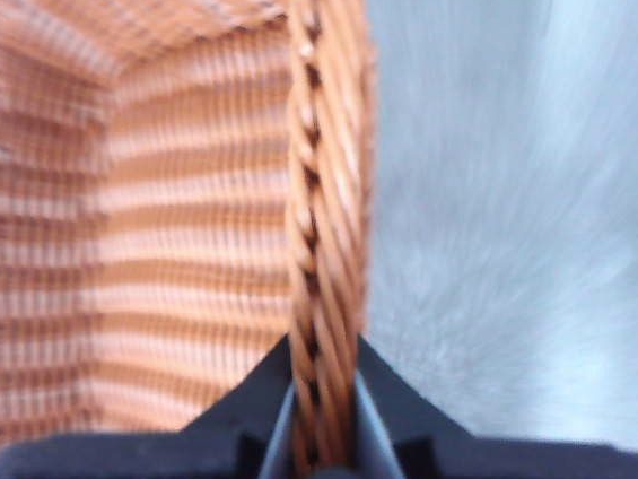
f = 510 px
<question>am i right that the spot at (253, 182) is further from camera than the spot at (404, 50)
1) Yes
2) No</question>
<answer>2</answer>
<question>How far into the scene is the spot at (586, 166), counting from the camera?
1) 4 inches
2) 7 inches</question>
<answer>2</answer>
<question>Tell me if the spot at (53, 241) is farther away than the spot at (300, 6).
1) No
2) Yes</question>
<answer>2</answer>
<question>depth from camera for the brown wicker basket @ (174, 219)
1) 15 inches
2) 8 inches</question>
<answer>2</answer>
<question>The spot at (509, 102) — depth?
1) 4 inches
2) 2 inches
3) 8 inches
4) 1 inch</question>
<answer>3</answer>
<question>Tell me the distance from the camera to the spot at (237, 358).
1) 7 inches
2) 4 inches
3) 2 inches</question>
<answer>1</answer>
